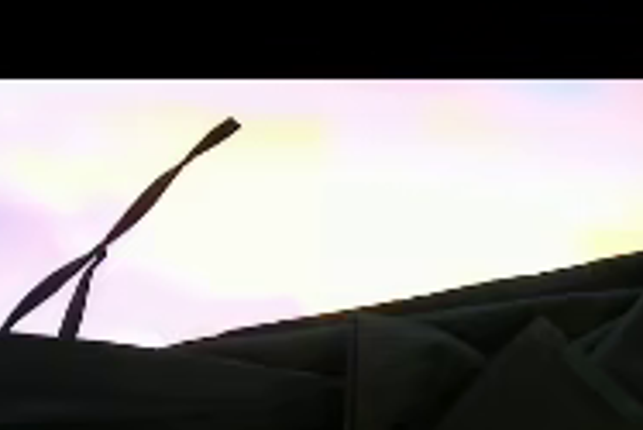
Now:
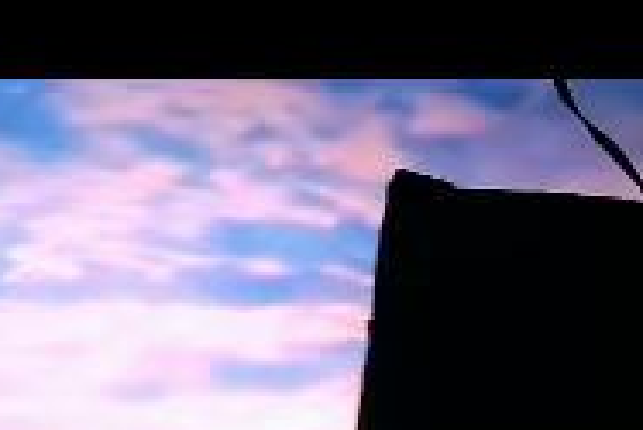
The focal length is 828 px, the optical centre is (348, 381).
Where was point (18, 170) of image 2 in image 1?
out of view
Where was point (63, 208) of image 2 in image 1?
out of view
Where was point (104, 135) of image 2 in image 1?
out of view
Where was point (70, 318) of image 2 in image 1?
out of view
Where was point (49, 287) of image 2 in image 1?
out of view
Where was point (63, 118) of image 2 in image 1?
out of view
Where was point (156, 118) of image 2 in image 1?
out of view
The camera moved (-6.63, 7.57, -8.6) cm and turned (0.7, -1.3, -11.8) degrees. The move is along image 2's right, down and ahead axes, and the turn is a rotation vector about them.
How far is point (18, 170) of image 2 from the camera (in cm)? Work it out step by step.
In image 1: out of view, so can't triangulate
Depth by eye: about 47.8 cm
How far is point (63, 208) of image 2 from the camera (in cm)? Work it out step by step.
In image 1: out of view, so can't triangulate
Depth by eye: about 47.8 cm
